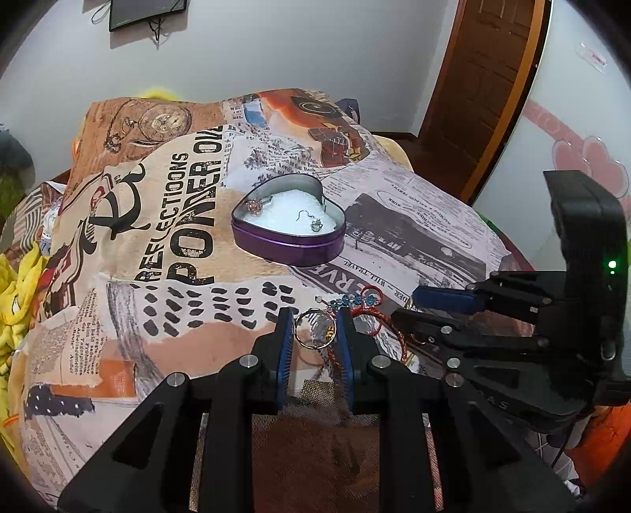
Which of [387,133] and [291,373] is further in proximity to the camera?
[387,133]

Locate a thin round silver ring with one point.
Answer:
[316, 328]

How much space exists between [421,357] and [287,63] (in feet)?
4.959

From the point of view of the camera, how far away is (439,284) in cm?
19.9

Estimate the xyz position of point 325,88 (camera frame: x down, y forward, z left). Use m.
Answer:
(-1.080, 1.314, -0.061)

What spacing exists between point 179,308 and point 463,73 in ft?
7.114

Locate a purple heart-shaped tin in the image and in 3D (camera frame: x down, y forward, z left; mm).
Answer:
[290,221], at (-30, 219, 24)

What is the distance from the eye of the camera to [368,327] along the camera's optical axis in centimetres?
17.1

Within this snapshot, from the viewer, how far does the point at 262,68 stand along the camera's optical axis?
1035 millimetres

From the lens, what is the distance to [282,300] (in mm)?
183

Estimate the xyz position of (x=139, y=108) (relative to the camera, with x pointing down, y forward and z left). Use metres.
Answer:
(-0.339, 0.372, 0.413)

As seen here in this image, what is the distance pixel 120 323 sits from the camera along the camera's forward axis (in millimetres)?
112

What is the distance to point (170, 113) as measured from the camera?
0.412 metres

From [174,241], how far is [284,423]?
16.9 centimetres

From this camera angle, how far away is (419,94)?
163.5 cm

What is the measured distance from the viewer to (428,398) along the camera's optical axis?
0.062m

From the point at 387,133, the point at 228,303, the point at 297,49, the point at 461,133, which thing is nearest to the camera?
the point at 228,303

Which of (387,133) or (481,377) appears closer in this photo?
(481,377)

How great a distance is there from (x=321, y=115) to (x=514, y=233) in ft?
3.358
